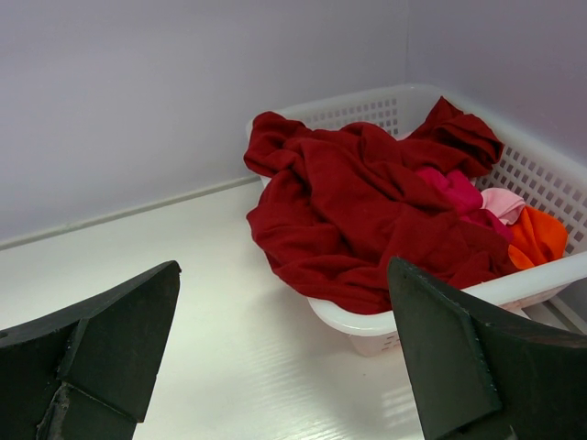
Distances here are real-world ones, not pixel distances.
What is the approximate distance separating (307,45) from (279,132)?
161 mm

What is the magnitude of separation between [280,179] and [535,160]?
0.246 m

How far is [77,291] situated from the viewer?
1.376 feet

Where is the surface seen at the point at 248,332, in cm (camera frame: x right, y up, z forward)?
(-4.5, -10.5, 34.7)

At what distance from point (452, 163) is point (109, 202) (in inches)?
18.80

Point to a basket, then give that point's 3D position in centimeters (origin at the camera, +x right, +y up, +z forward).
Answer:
[344,317], at (3.0, -5.8, 22.2)

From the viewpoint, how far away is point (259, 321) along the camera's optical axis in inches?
13.97

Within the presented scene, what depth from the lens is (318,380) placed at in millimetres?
301

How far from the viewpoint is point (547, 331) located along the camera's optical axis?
78 millimetres

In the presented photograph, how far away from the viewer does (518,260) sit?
326 millimetres

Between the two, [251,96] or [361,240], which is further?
[251,96]

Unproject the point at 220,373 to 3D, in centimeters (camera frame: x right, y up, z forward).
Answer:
(-6.6, -13.3, 31.9)

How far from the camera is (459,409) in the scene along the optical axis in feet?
0.288

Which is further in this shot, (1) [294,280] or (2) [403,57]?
(2) [403,57]

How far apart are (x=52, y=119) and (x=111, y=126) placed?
6.8cm

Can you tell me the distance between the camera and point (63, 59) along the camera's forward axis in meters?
0.424

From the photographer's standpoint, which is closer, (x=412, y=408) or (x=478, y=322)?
(x=478, y=322)

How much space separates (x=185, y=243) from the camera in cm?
45.9
